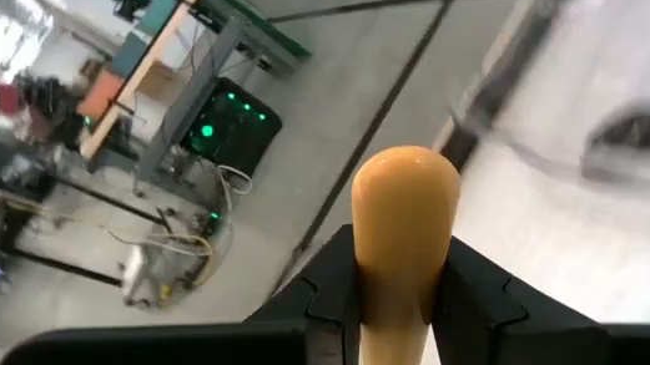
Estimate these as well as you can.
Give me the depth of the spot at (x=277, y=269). Roughly 1.725m.
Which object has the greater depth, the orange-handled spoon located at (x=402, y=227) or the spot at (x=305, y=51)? The spot at (x=305, y=51).
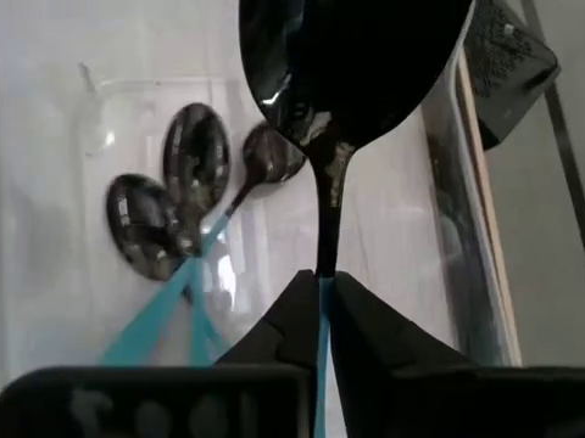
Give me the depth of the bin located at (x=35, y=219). Roughly 0.181m.
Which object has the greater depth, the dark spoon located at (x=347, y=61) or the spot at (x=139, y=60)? The spot at (x=139, y=60).
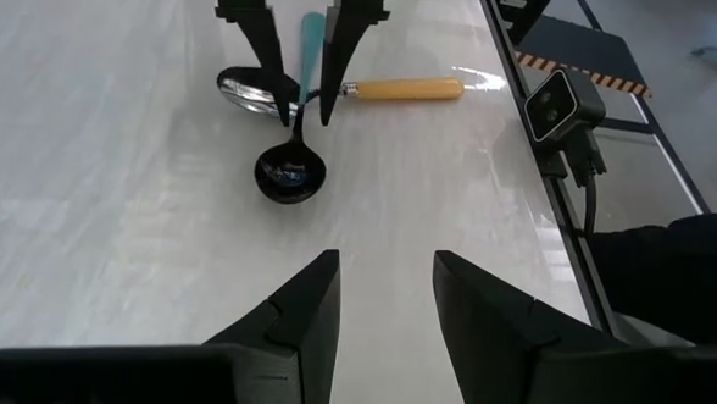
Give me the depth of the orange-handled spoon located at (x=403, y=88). Roughly 0.300m.
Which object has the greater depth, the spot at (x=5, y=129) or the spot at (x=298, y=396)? The spot at (x=5, y=129).
